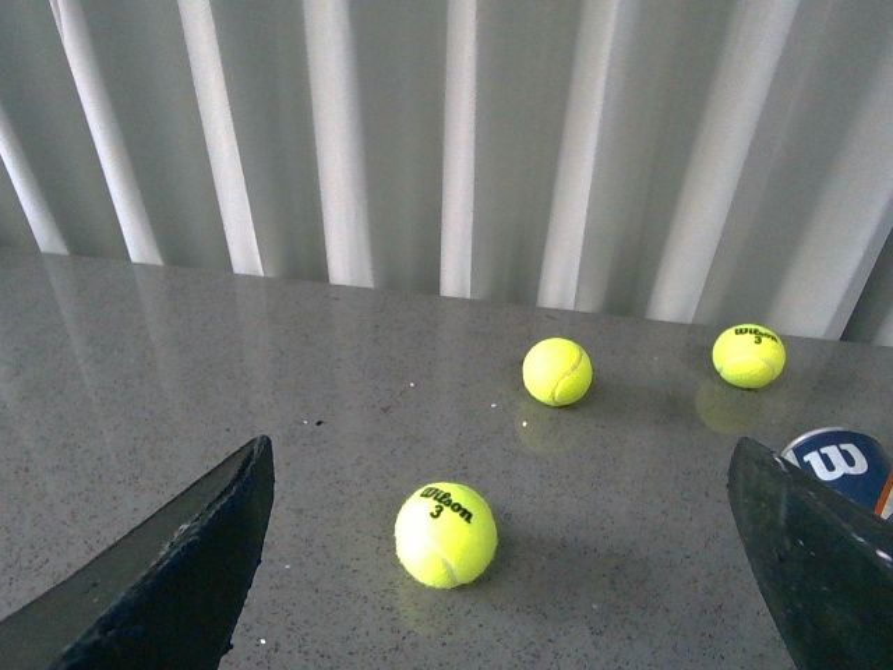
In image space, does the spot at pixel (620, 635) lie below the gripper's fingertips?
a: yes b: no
a
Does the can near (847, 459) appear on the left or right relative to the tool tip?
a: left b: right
b
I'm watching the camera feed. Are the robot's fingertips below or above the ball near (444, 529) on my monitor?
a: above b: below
a
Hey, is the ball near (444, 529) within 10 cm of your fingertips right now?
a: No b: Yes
a
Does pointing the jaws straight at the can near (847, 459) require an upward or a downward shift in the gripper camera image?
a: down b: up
a
